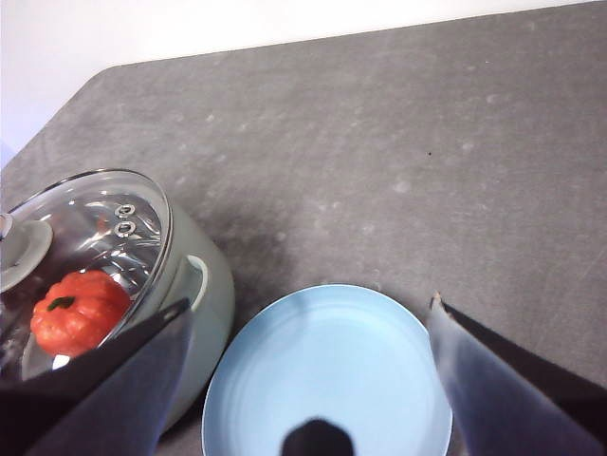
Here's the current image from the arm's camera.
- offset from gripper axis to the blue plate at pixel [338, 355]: Right: 2.4 centimeters / down: 16.6 centimeters
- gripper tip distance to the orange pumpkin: 30.2 centimeters
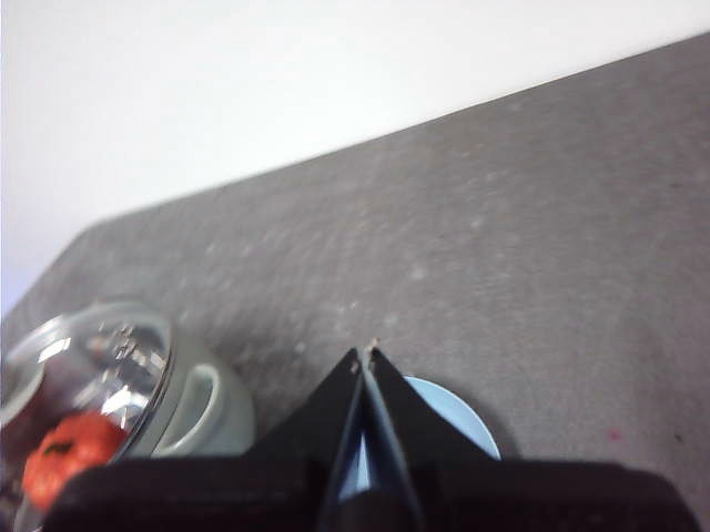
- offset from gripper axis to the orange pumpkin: Left: 21.1 centimeters / down: 19.0 centimeters
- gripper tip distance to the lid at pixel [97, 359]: 40.4 centimeters
